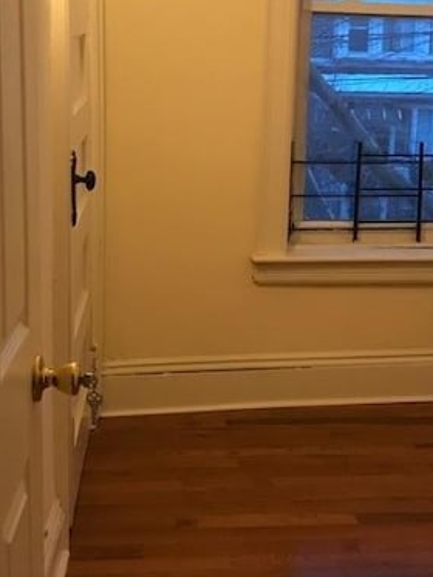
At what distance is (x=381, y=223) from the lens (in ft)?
12.2

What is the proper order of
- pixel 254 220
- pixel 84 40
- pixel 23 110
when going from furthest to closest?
pixel 254 220
pixel 84 40
pixel 23 110

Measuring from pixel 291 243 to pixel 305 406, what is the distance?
618 mm

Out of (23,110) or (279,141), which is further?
(279,141)

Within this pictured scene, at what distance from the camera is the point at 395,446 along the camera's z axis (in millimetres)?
3375

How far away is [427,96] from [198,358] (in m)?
1.31

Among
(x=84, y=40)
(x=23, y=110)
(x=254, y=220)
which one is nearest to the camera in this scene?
(x=23, y=110)

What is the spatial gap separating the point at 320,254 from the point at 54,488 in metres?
1.49

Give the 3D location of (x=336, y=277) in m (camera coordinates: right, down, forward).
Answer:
(0.45, -0.04, 3.62)

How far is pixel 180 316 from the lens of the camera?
3.60 m

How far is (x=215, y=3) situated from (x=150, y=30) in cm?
24

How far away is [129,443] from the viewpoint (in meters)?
3.38

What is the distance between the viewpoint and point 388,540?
2774mm

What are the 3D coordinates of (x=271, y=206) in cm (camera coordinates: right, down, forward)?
(20, -30, 352)

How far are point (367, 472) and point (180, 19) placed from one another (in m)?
1.66

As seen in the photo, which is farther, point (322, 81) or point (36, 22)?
point (322, 81)

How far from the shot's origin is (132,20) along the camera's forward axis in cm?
332

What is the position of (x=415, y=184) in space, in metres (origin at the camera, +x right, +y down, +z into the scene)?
(0.76, -0.40, 3.68)

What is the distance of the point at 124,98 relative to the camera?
338 cm

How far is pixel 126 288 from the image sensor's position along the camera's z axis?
140 inches

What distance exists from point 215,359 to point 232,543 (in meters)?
1.00

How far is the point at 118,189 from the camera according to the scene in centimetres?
346

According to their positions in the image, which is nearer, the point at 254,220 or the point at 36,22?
the point at 36,22
